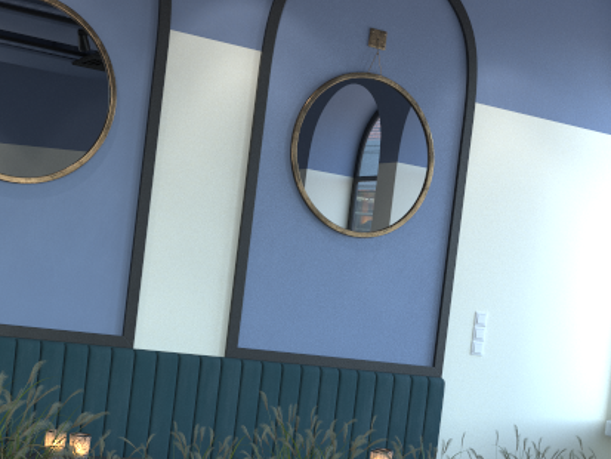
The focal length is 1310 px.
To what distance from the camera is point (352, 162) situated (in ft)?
22.7

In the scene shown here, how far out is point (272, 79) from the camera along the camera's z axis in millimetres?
6723

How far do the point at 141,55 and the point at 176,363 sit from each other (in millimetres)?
1466

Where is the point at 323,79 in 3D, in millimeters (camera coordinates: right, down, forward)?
(98, -763, 6852)

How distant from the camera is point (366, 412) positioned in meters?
6.89

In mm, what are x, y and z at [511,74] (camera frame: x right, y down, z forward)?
(1155, -866, 7395)

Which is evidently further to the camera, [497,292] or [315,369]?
[497,292]

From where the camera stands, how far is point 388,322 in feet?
23.1

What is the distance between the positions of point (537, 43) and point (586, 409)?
7.09ft

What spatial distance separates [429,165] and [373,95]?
492 millimetres

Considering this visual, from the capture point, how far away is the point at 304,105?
678cm

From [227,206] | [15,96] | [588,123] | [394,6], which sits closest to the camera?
[15,96]

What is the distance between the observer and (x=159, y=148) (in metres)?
6.45

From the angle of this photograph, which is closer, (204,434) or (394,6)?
(204,434)

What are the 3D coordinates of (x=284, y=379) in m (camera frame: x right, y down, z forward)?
(-0.11, 0.76, 6.67)

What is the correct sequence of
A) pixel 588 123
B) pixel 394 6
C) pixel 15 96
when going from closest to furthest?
pixel 15 96, pixel 394 6, pixel 588 123

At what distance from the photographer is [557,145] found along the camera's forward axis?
24.8 feet

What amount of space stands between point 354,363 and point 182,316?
3.25ft

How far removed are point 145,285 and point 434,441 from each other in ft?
6.04

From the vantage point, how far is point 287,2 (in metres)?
6.76

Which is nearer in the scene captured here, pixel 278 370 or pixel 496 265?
pixel 278 370

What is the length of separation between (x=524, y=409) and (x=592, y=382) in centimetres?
52

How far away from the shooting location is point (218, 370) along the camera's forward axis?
6508 millimetres
